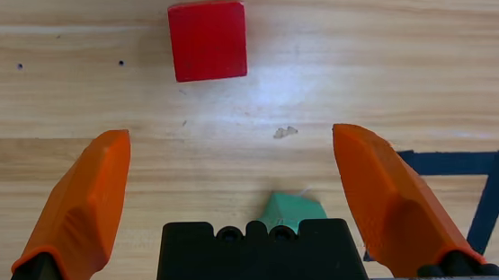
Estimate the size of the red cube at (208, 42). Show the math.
Physical span ~ 4.0 cm
Edge pixels: (205, 2), (212, 78)
Span in pixels = sqrt((212 - 205)**2 + (78 - 2)**2) = 76 px
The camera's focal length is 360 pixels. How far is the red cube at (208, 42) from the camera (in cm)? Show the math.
Distance from the camera = focal length * physical span / span in pixels = 360 * 4.0 / 76 = 18.9 cm
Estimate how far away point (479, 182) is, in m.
0.270
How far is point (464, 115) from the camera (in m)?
0.250
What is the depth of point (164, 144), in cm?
25.5
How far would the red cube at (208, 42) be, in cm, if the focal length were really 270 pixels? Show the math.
Distance from the camera = focal length * physical span / span in pixels = 270 * 4.0 / 76 = 14.2 cm
